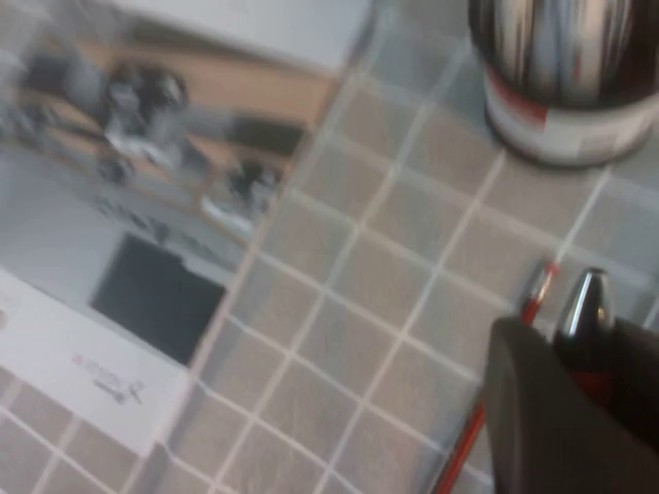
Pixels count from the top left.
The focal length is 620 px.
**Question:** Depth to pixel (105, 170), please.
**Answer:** 15.4 in.

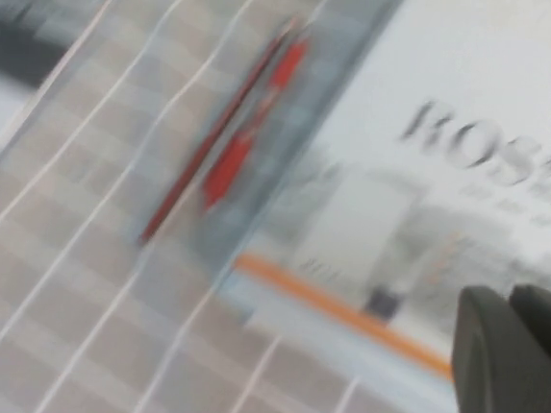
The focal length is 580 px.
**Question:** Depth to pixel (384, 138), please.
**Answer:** 12.8 in.

